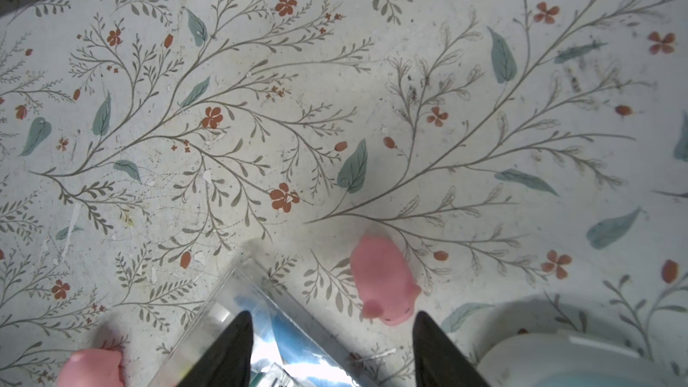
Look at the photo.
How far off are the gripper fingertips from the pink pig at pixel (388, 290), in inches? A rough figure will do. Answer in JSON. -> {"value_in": 2}
